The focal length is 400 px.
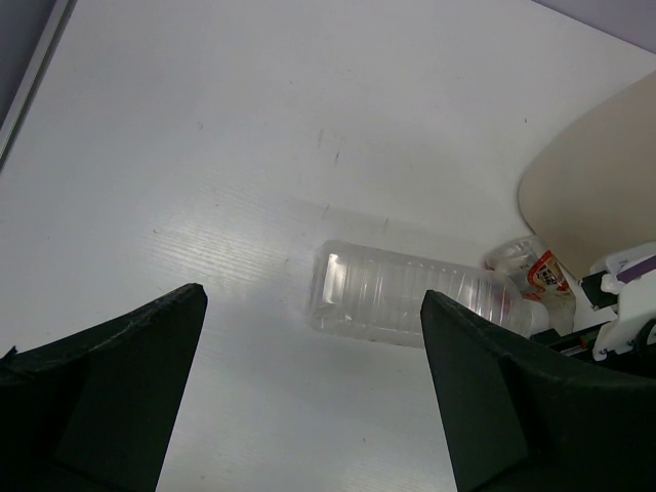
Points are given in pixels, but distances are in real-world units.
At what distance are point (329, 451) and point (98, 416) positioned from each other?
1.174ft

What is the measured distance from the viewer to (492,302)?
0.42 meters

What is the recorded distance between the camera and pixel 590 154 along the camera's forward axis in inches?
16.05

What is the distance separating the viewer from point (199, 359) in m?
0.39

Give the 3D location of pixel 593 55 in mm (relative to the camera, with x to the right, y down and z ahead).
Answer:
(318, -232, 476)

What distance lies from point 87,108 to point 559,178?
0.48 meters

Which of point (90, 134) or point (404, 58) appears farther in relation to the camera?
point (404, 58)

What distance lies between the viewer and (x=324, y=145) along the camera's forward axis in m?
0.42

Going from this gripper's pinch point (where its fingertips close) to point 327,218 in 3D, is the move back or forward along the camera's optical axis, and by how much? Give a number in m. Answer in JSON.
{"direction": "forward", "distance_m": 0.263}

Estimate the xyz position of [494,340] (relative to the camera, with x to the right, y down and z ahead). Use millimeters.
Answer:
(39, 21, 94)

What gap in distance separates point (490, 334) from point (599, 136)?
0.43m

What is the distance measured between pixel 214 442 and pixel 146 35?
0.41m

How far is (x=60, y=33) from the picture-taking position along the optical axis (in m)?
0.40

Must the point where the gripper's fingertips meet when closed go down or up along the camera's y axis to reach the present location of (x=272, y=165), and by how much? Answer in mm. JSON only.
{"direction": "up", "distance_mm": 102}

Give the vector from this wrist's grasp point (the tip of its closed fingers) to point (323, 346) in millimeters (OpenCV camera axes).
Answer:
(1, 80, 253)

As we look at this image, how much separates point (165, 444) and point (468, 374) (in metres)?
0.09

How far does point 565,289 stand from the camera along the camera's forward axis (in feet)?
1.25

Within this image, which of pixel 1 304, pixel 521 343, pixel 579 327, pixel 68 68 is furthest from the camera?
pixel 579 327

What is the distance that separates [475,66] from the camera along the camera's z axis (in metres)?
0.45

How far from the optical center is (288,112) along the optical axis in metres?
0.42

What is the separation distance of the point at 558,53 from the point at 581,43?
0.117 feet

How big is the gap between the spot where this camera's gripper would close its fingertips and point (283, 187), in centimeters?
27.5

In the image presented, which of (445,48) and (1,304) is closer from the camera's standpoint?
(1,304)

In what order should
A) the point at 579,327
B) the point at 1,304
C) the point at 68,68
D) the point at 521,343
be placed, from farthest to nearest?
1. the point at 579,327
2. the point at 68,68
3. the point at 1,304
4. the point at 521,343

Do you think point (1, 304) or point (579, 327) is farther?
point (579, 327)

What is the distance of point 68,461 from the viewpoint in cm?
7.3

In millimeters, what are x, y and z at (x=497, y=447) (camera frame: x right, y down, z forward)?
(36, 42, 84)
